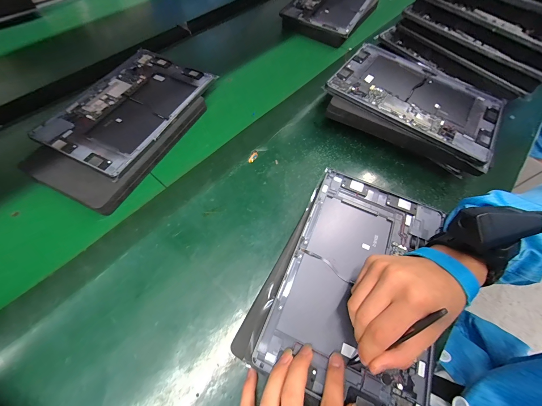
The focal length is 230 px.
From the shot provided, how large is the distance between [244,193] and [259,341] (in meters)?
0.19

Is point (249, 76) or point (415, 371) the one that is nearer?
point (415, 371)

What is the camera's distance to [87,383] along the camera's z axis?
0.757 feet

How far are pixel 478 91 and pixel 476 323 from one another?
0.40 meters

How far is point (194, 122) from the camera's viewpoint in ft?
1.30

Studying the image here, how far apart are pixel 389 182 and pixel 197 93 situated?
353 mm

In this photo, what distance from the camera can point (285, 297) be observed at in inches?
10.10

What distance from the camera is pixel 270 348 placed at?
0.23 m

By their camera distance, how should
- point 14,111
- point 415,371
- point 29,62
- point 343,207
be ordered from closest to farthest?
point 415,371 → point 343,207 → point 14,111 → point 29,62

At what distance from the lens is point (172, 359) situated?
0.802 feet

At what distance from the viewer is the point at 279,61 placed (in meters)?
0.52

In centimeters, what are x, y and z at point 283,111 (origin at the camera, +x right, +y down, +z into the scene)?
(2.3, -16.8, 42.7)

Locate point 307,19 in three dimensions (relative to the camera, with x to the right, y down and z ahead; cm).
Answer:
(8.4, -41.9, 53.1)

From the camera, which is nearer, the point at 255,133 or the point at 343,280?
the point at 343,280

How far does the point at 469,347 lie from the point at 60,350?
0.55 metres

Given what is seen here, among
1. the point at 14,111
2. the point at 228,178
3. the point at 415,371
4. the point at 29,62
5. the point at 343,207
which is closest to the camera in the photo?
the point at 415,371

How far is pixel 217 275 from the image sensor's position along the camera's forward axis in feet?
0.94

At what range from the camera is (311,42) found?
544mm

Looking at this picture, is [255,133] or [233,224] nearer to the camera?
[233,224]

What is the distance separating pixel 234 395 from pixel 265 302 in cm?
9.3

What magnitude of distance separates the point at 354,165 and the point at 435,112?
0.489 ft

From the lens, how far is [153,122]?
37.3cm

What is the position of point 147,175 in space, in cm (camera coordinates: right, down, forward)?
(-18.7, -4.2, 35.2)
